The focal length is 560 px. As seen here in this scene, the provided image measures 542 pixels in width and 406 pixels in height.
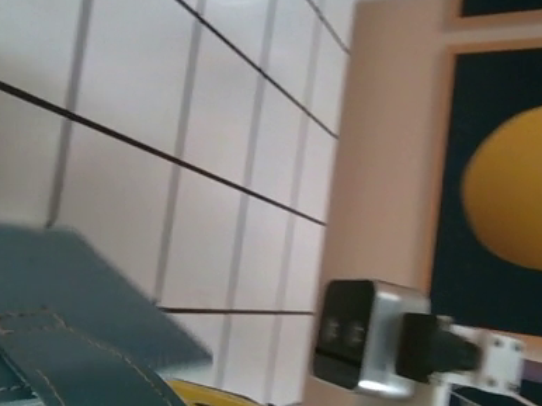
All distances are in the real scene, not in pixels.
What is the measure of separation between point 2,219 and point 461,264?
1.650 ft

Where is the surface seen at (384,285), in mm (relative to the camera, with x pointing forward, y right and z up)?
(203, 41, -30)

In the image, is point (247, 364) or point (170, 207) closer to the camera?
point (170, 207)

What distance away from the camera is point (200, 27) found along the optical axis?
1.266 ft

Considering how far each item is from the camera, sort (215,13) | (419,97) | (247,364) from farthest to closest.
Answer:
1. (419,97)
2. (247,364)
3. (215,13)

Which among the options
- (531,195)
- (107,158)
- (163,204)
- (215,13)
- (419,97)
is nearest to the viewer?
(107,158)

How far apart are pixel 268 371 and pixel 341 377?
339mm

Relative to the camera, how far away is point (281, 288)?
1.762 feet

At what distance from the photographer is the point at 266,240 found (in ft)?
1.644

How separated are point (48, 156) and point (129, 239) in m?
0.079

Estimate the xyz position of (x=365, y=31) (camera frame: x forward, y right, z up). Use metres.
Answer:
(0.716, 0.116, 0.210)

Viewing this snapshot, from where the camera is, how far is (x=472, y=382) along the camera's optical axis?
0.193 metres

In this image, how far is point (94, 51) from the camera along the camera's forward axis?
298 mm

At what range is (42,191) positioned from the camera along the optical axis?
0.883 ft

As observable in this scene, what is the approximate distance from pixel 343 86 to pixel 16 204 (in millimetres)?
466

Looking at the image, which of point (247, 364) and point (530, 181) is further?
point (530, 181)

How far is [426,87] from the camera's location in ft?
2.215

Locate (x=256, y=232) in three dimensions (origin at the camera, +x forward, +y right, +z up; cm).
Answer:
(48.2, -1.3, -2.6)

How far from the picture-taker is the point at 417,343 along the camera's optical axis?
19.2cm

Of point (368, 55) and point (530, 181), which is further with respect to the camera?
point (368, 55)

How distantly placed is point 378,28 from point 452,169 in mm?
201

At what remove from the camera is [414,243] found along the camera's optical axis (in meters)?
0.641

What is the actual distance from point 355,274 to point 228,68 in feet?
1.062
